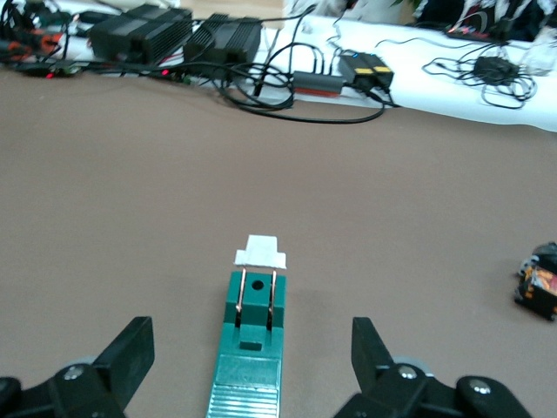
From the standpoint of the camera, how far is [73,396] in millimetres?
94

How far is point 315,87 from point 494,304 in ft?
1.50

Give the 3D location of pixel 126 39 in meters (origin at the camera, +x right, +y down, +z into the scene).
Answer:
(-0.283, -0.317, 0.613)

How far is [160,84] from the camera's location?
58.4 cm

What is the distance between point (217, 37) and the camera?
0.64 metres

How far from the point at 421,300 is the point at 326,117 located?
1.130 ft

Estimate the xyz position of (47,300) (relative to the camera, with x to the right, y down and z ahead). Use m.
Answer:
(-0.187, 0.070, 0.268)

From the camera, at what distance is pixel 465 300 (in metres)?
0.30

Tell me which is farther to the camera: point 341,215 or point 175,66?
point 175,66

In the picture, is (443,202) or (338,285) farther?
(443,202)

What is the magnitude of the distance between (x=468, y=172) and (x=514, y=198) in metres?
0.07

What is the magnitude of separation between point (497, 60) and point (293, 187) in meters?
0.69

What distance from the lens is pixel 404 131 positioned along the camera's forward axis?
0.54 metres

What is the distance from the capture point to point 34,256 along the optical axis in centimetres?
29.8

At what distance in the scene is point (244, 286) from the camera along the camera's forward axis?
0.800 ft

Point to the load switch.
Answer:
(255, 305)

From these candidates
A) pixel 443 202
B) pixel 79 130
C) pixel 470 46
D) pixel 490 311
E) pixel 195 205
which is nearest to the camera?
pixel 490 311

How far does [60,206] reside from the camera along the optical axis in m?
0.34
